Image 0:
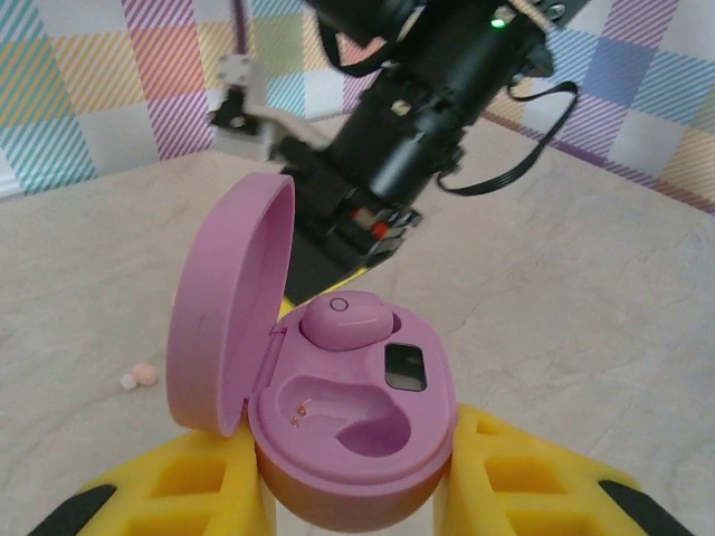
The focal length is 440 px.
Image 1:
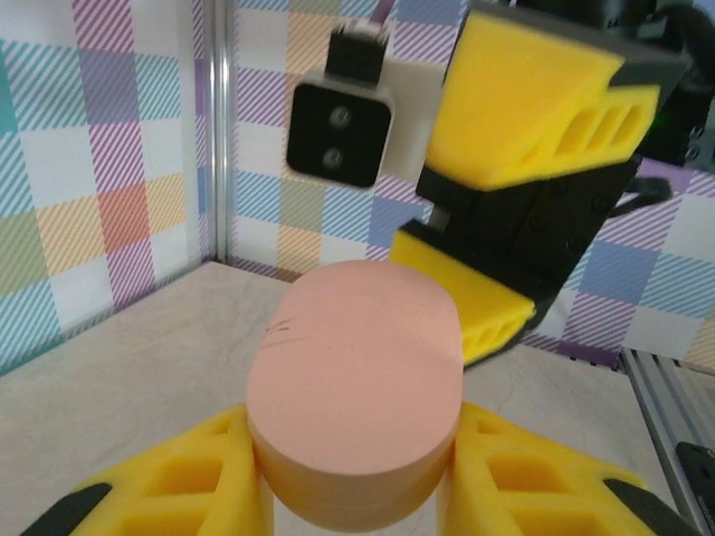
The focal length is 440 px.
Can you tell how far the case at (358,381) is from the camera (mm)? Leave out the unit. 74
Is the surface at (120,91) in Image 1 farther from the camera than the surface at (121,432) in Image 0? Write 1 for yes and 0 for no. 1
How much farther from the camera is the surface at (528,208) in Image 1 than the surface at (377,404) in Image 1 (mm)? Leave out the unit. 90
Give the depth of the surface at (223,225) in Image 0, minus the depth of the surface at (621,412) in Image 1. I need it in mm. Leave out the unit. -481
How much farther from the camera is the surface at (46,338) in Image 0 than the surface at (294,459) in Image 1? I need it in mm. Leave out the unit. 309
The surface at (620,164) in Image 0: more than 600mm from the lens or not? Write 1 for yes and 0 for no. 1
